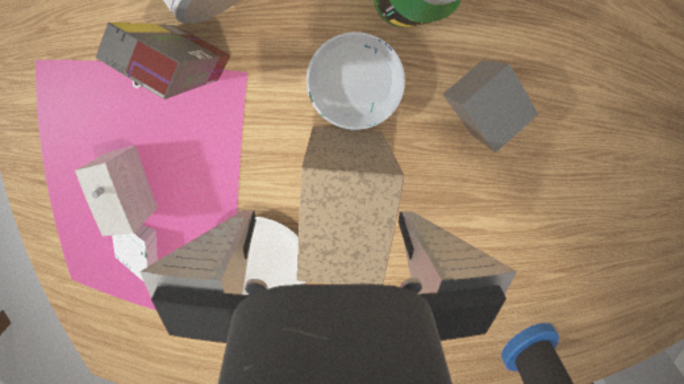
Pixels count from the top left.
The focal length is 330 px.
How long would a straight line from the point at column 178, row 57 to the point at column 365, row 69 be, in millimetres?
142mm

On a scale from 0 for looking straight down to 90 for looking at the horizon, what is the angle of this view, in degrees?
25 deg

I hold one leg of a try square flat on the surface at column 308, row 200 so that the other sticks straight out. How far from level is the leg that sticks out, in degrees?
89 deg

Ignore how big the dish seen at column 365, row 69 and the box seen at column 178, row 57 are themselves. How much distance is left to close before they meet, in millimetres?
65mm

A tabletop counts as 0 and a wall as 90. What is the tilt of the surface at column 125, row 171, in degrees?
90 deg

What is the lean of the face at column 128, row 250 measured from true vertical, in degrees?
67 deg

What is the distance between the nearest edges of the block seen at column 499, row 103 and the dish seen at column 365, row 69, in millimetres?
38mm

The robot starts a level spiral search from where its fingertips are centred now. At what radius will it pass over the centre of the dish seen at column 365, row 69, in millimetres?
38mm

